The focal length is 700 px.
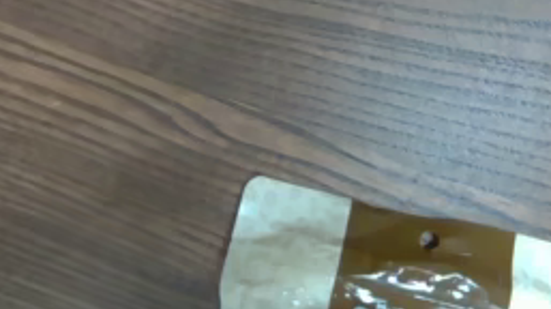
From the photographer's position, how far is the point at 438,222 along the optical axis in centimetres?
28.2

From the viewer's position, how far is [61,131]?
0.293 m

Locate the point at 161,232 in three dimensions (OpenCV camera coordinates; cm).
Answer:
(-4.7, 3.3, 29.1)

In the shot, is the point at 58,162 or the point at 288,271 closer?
the point at 288,271

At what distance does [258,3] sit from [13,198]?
0.424 ft

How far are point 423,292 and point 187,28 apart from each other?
0.467 feet

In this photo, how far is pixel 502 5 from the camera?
28.4 cm

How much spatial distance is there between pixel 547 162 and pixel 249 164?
123mm

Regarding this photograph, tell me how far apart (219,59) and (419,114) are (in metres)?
0.085

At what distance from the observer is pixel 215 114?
0.950 feet

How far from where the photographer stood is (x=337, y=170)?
0.943 ft

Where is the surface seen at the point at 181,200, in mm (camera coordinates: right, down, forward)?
(-39, 19, 291)

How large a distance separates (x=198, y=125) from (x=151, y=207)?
0.128 feet

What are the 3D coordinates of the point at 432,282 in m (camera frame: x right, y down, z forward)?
(0.061, 0.050, 0.269)

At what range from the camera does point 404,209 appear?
11.26 inches

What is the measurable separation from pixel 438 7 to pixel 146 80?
124 millimetres

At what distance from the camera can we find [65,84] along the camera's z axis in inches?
11.52

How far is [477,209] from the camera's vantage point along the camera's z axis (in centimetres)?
28.5

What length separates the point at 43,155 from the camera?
29.3 cm
